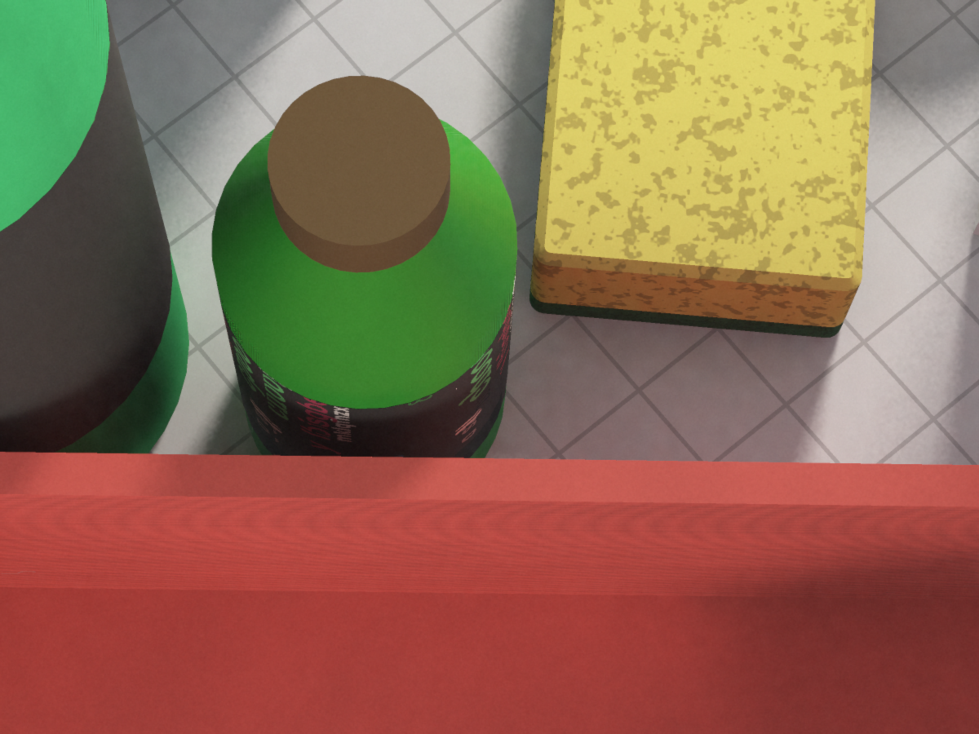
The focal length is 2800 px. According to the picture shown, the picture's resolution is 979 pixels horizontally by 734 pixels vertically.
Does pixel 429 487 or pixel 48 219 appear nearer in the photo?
pixel 48 219

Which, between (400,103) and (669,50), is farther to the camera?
(669,50)

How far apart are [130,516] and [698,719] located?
0.125 meters

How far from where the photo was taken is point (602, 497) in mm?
495

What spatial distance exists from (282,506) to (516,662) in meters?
0.081

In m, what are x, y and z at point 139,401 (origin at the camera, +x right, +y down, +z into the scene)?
(-0.068, 0.007, 0.545)

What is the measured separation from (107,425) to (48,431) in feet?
0.065

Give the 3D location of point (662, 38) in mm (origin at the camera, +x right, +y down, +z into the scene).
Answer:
(35, -67, 568)

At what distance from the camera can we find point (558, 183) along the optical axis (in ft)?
1.832

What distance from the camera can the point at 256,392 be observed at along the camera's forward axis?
0.521 m

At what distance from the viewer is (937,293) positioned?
587 millimetres

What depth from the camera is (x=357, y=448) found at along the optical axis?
0.523m

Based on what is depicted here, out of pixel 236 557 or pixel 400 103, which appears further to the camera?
pixel 236 557

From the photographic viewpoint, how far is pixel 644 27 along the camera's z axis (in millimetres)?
569

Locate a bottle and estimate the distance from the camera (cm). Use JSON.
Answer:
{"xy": [367, 279], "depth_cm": 46.9}

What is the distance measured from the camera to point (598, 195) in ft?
1.830

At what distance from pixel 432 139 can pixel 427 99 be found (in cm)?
14.1

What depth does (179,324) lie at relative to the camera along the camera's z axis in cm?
55.9
